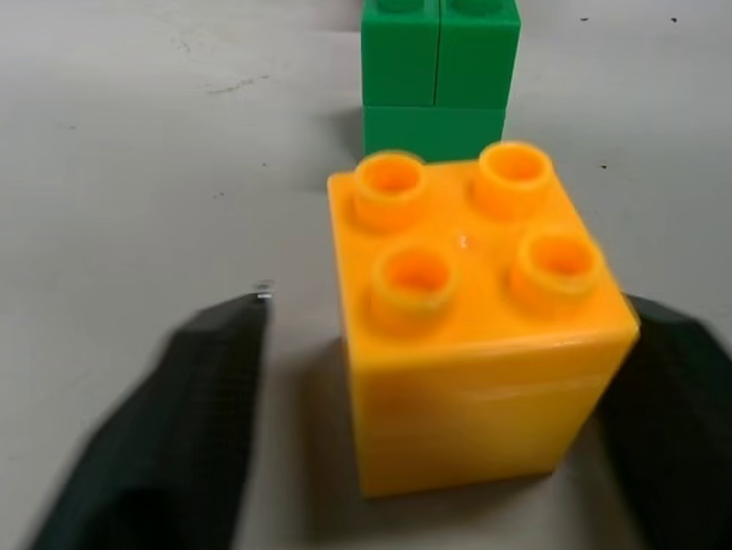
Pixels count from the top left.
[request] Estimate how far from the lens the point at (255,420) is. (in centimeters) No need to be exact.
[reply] The range from the camera to the point at (255,420) is 9 centimeters.
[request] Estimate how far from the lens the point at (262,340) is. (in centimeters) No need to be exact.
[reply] The range from the camera to the point at (262,340) is 10 centimeters.
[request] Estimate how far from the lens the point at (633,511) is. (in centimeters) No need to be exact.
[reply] The range from the camera to the point at (633,511) is 8 centimeters.
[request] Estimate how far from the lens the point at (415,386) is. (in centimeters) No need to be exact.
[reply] The range from the camera to the point at (415,386) is 6 centimeters.
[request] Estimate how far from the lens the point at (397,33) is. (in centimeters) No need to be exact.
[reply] The range from the camera to the point at (397,33) is 11 centimeters.
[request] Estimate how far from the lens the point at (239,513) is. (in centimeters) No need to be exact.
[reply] The range from the camera to the point at (239,513) is 8 centimeters.
